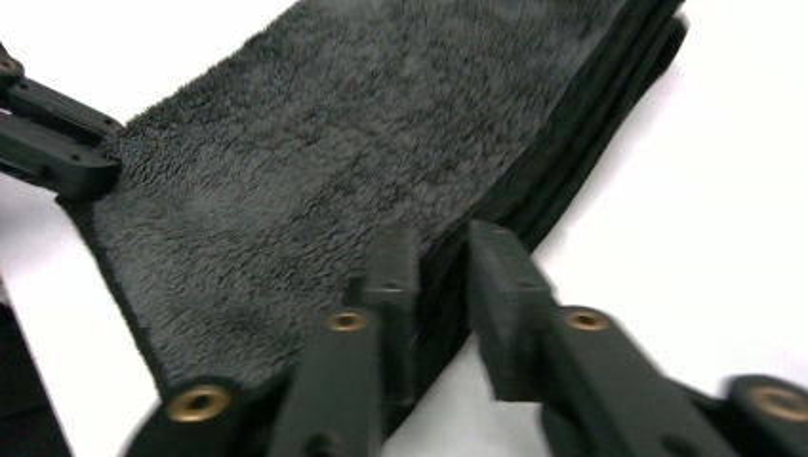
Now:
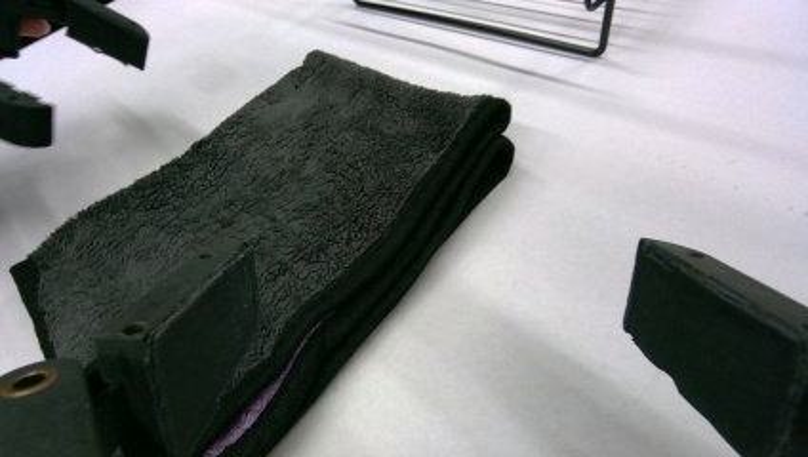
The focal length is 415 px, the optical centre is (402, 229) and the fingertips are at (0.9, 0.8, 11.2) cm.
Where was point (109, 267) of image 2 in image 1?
[173, 196]
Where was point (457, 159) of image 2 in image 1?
[629, 41]
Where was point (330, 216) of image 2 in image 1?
[454, 124]
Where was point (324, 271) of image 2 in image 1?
[459, 193]
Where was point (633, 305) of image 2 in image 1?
out of view
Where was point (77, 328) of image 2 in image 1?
[147, 267]
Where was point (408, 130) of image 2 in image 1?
[536, 13]
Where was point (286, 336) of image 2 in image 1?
[427, 276]
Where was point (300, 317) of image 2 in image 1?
[439, 252]
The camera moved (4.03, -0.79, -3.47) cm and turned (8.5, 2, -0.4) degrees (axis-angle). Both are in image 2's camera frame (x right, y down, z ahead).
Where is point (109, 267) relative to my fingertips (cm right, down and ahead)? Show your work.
In image 1: (173, 196)
Lens distortion: small
Corrected for the turn = (173, 196) rotated by (-8.5, -2, 0.4) degrees = (154, 256)
Disparity in x = 154 - 109 = 45 px
Pixels from centre = 154 - 402 = -248 px
Depth = (focal length × move right - pixels from centre × move ahead) / disparity = (415 × 4.03 - (-248) × (-3.47)) / 45 = (1672.45 - 860.56) / 45 = 811.89 / 45 = 18.0 cm
Right of the camera = (x - centre x) × depth / focal length = (109 - 402) × 18.0 / 415 = -12.7 cm
Down from the camera = (y - centre y) × depth / focal length = (267 - 229) × 18.0 / 415 = 1.6 cm
Offset = (right, down, depth) - fingertips = (-12.7, 1.6, 18.0) - (0.9, 0.8, 11.2) = (-13.6, 0.8, 6.8) cm
Between the fingers? no
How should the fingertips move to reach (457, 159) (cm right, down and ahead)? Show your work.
In image 1: (629, 41)
Lens distortion: small
Corrected for the turn = (629, 41) rotated by (-8.5, -2, 0.4) degrees = (600, 115)
Disparity in x = 600 - 457 = 143 px
Pixels from centre = 600 - 402 = 198 px
Depth = (focal length × move right - pixels from centre × move ahead) / disparity = (415 × 4.03 - 198 × (-3.47)) / 143 = (1672.45 - (-687.06)) / 143 = 2359.51 / 143 = 16.5 cm
Right of the camera = (x - centre x) × depth / focal length = (457 - 402) × 16.5 / 415 = 2.2 cm
Down from the camera = (y - centre y) × depth / focal length = (159 - 229) × 16.5 / 415 = -2.8 cm
Offset = (right, down, depth) - fingertips = (2.2, -2.8, 16.5) - (0.9, 0.8, 11.2) = (1.3, -3.6, 5.3) cm
Between the fingers? no
